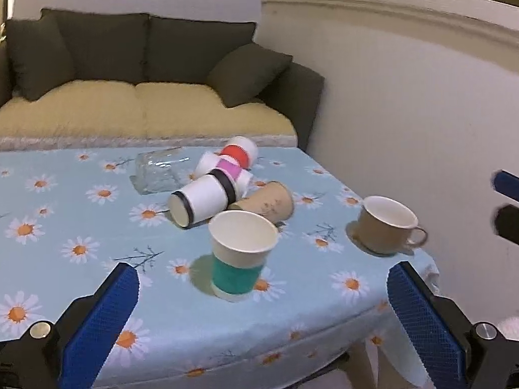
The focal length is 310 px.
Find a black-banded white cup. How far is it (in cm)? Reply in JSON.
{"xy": [203, 200], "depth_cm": 45.5}
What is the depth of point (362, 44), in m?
1.009
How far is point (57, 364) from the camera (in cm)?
5.6
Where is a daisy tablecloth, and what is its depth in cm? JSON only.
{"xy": [52, 245], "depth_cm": 34.9}
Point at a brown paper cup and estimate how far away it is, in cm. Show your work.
Pixel: (266, 201)
Opposite edges: (255, 191), (276, 224)
Apparent size = √((276 − 255)² + (224 − 191)²) = 39 px
Actual size ≈ 6.2 cm
Distance = focal length × actual size / apparent size = 310 × 6.2 / 39 = 49.3 cm
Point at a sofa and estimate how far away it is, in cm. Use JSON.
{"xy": [143, 94], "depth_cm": 117.0}
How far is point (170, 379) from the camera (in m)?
0.290
